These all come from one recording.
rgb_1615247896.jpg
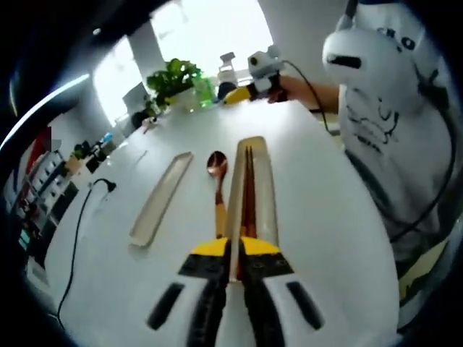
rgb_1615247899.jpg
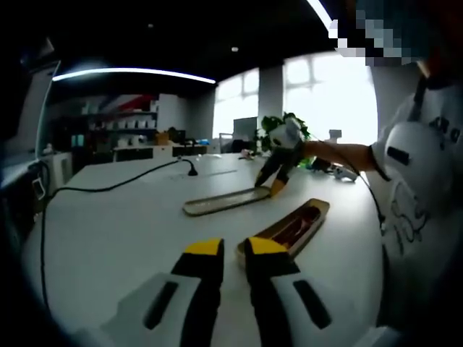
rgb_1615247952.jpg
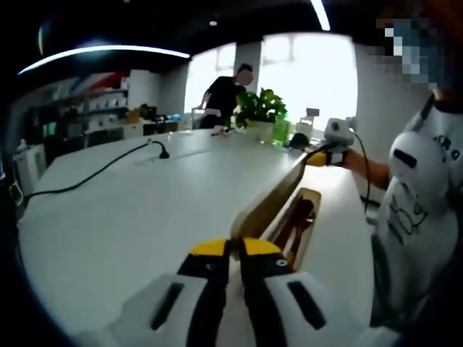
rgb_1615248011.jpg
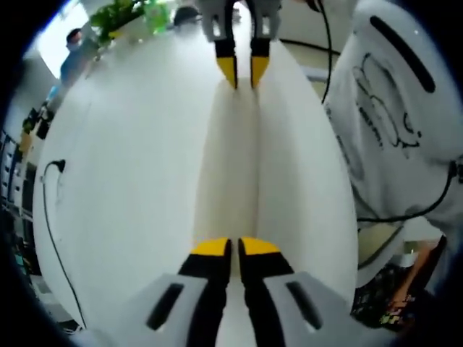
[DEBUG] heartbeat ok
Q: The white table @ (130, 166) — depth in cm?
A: 17.5
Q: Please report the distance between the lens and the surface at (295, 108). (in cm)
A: 19.3
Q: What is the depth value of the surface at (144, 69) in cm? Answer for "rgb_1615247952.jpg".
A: 353.6
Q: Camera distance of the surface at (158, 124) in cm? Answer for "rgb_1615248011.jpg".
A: 19.5
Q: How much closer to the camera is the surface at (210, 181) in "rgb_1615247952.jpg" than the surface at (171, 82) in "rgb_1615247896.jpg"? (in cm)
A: 37.9
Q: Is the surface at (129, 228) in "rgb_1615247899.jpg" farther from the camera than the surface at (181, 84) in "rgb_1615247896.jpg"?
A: No
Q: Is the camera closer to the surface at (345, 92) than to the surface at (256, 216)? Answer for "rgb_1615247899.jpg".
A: No
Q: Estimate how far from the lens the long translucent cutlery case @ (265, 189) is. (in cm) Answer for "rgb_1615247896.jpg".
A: 20.4
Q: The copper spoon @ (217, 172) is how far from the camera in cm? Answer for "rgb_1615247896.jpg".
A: 25.1
